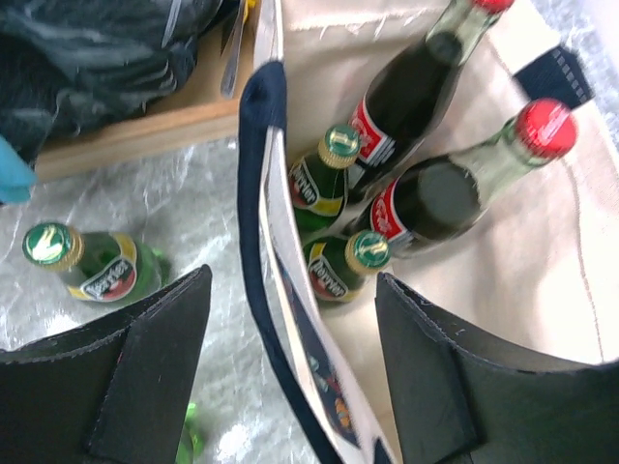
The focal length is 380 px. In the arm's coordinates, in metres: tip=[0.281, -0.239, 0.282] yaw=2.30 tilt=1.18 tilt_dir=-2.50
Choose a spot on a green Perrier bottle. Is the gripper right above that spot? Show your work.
Green Perrier bottle: at (368, 253)
Spot straight below the gripper: (261, 310)
Gap right in the picture ~ 0.061 m
Gap up in the picture ~ 0.032 m
Picture right, in the arm's axes = (cos(yaw), sin(yaw)) = (cos(2.30), sin(2.30)) = (-0.666, 0.746)
Picture up, in the arm's axes = (-sin(yaw), cos(yaw)) = (-0.746, -0.666)
Move = gap right * picture right + gap up * picture up = 0.061 * (-0.666, 0.746) + 0.032 * (-0.746, -0.666) = (-0.064, 0.024) m
Goal = tip + move = (0.281, -0.239) + (-0.064, 0.024) = (0.217, -0.215) m
Length of the move = sqrt((-0.064)**2 + 0.024**2) = 0.068 m
Lined up (within 0.02 m)? 0.068 >= 0.02, so no
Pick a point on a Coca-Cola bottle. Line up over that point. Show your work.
Coca-Cola bottle: at (402, 106)
Spot straight below the gripper: (261, 310)
Gap right in the picture ~ 0.083 m
Gap up in the picture ~ 0.134 m
Picture right, in the arm's axes = (cos(yaw), sin(yaw)) = (cos(2.30), sin(2.30)) = (-0.666, 0.746)
Picture up, in the arm's axes = (-sin(yaw), cos(yaw)) = (-0.746, -0.666)
Move = gap right * picture right + gap up * picture up = 0.083 * (-0.666, 0.746) + 0.134 * (-0.746, -0.666) = (-0.155, -0.027) m
Goal = tip + move = (0.281, -0.239) + (-0.155, -0.027) = (0.126, -0.266) m
Length of the move = sqrt((-0.155)**2 + (-0.027)**2) = 0.157 m
Lined up before moving (within 0.02 m)? 0.157 >= 0.02, so no
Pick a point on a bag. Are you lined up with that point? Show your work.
Bag: at (527, 275)
Spot straight below the gripper: (261, 310)
Gap right in the picture ~ 0.174 m
Gap up in the picture ~ 0.023 m
Picture right, in the arm's axes = (cos(yaw), sin(yaw)) = (cos(2.30), sin(2.30)) = (-0.666, 0.746)
Picture up, in the arm's axes = (-sin(yaw), cos(yaw)) = (-0.746, -0.666)
Move = gap right * picture right + gap up * picture up = 0.174 * (-0.666, 0.746) + 0.023 * (-0.746, -0.666) = (-0.133, 0.114) m
Goal = tip + move = (0.281, -0.239) + (-0.133, 0.114) = (0.148, -0.125) m
Length of the move = sqrt((-0.133)**2 + 0.114**2) = 0.175 m
Lined up (within 0.02 m)? 0.175 >= 0.02, so no
